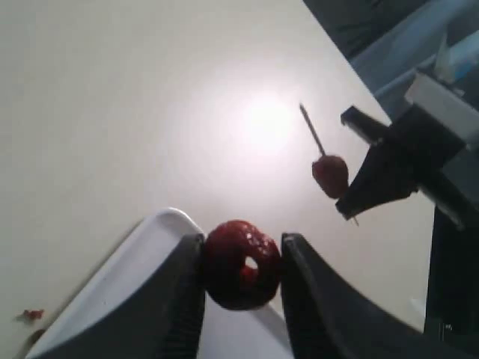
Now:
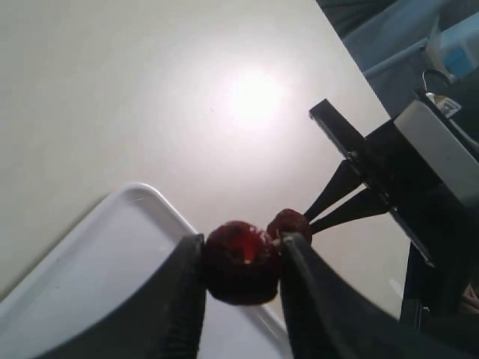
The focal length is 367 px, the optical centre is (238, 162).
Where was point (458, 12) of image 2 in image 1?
[465, 28]
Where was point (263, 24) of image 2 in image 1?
[273, 56]
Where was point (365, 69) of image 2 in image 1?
[376, 89]
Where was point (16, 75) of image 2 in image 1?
[63, 118]
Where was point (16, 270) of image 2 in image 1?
[70, 288]
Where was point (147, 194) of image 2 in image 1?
[177, 217]
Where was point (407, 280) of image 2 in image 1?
[430, 294]
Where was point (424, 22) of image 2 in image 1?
[432, 40]
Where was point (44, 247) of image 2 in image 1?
[92, 267]
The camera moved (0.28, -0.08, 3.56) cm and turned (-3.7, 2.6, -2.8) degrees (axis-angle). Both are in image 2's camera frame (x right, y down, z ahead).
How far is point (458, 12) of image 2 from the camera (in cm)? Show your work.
Match in image 1: (465, 28)
Lens distortion: small
Without the rotation = (465, 28) rotated by (3.7, -2.6, 2.8) degrees = (455, 16)
Parallax in y = 16 - 12 = 4 px, too small to triangulate
Depth by eye ≈ 172.1 cm
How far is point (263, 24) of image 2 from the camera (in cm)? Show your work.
Match in image 1: (273, 56)
Lens distortion: small
Without the rotation = (273, 56) rotated by (3.7, -2.6, 2.8) degrees = (263, 32)
Parallax in y = 32 - 24 = 8 px, too small to triangulate
Depth by eye ≈ 59.9 cm
